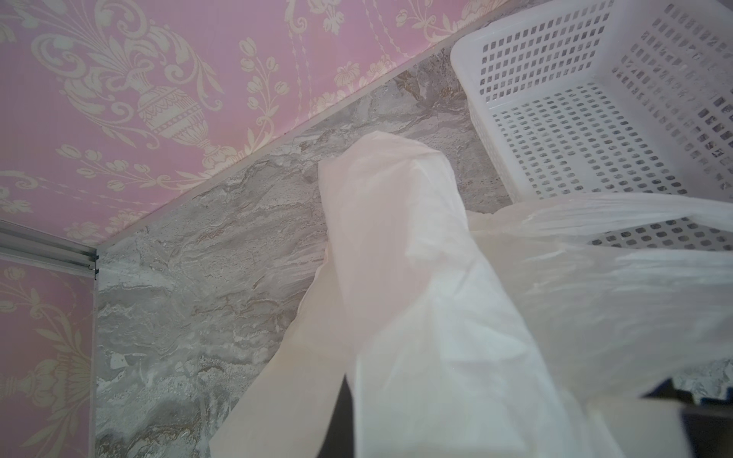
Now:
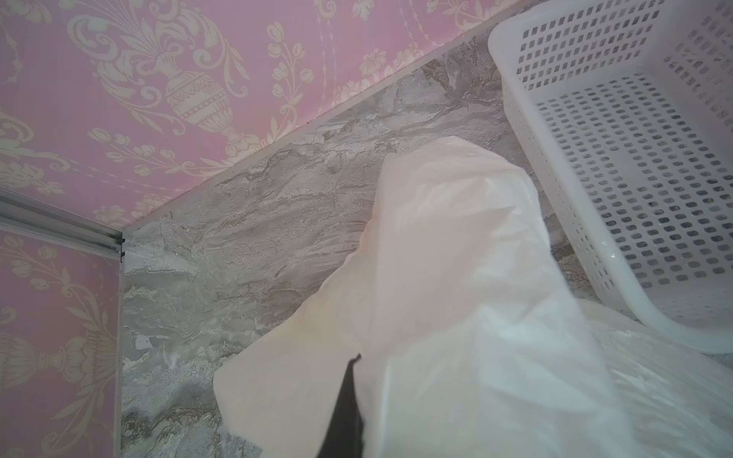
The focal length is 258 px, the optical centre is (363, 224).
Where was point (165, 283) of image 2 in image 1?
[142, 299]
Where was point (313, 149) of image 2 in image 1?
[290, 159]
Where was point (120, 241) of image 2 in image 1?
[94, 257]
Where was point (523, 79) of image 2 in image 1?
[487, 89]
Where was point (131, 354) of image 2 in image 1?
[106, 374]
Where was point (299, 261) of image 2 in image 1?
[277, 271]
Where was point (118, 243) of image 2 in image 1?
[92, 260]
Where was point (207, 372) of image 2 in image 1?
[185, 388]
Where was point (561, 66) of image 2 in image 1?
[521, 77]
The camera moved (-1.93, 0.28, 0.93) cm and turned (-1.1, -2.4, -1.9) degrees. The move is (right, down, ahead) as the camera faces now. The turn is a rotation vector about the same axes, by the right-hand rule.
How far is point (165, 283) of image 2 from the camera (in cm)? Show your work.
In image 1: (142, 299)
Lens distortion: small
Corrected for the turn = (142, 299) rotated by (1.1, 2.4, 1.9) degrees = (159, 284)
Disparity in x = 159 - 165 = -6 px, too small to triangulate
Estimated depth ≈ 42.2 cm
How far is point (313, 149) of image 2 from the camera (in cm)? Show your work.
In image 1: (290, 159)
Lens distortion: small
Corrected for the turn = (290, 159) rotated by (1.1, 2.4, 1.9) degrees = (303, 152)
Disparity in x = 303 - 313 = -10 px
Pixels from centre = 303 - 363 = -60 px
Depth = (focal length × move right - pixels from centre × move ahead) / disparity = (258 × (-1.93) - (-60) × 0.93) / (-10) = (-497.94 - (-55.8)) / (-10) = -442.14 / (-10) = 44.2 cm
